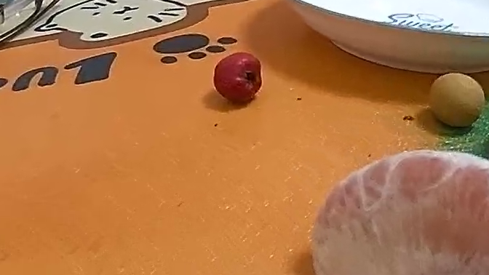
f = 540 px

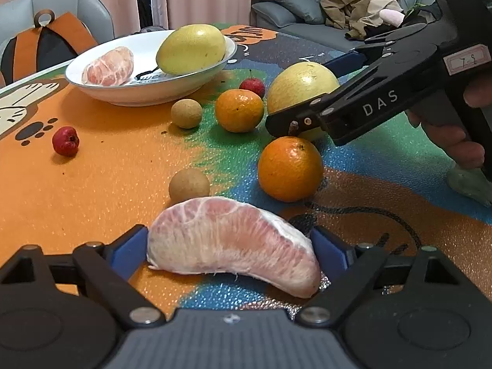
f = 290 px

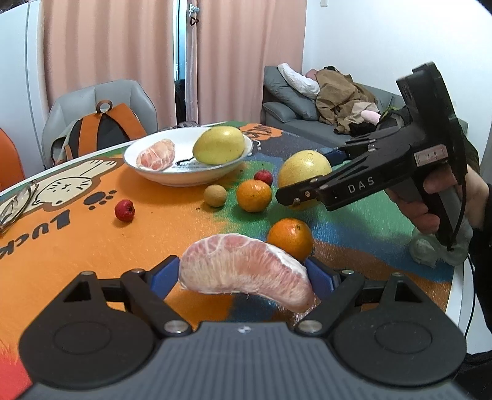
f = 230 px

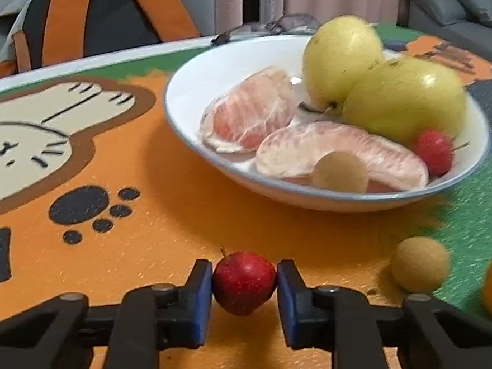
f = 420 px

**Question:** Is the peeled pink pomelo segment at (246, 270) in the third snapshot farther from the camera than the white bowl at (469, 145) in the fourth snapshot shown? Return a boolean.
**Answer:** False

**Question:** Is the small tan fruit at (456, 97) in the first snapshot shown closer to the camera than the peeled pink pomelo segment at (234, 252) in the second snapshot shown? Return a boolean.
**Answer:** False

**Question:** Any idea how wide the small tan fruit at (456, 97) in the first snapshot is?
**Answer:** About 2.7cm

